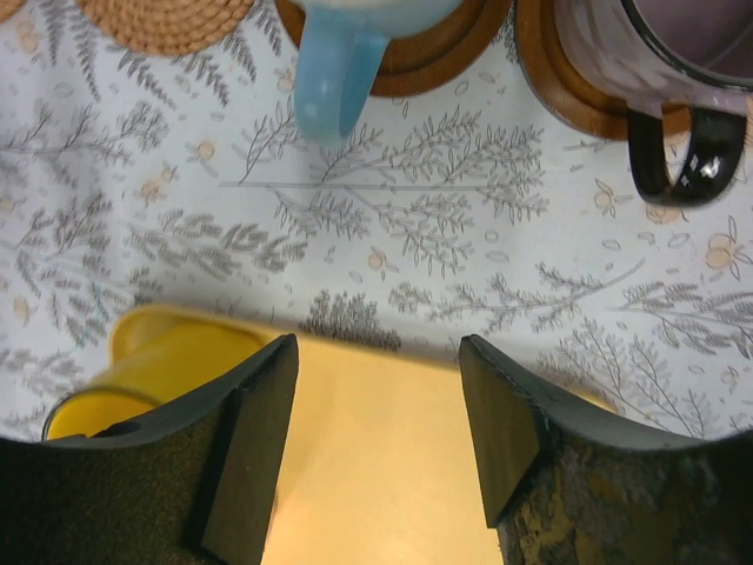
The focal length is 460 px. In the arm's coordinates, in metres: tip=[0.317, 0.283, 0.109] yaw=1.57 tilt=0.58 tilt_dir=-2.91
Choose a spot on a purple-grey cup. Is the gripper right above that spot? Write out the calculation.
Purple-grey cup: pixel (659, 48)
Spot straight below the gripper: (410, 264)
Gap right in the picture ≈ 0.074 m
Gap up in the picture ≈ 0.086 m
Picture right, in the arm's axes = (cos(yaw), sin(yaw)) = (cos(1.57), sin(1.57)) = (0.001, 1.000)
Picture up, in the arm's axes = (-sin(yaw), cos(yaw)) = (-1.000, 0.001)
Move = gap right × picture right + gap up × picture up = 0.074 × (0.001, 1.000) + 0.086 × (-1.000, 0.001) = (-0.086, 0.074) m
New position = tip + move = (0.317, 0.283) + (-0.086, 0.074) = (0.231, 0.357) m
Length of the move = √((-0.086)² + 0.074²) = 0.113 m
Lined up (within 0.02 m)? 0.113 ≥ 0.02, so no
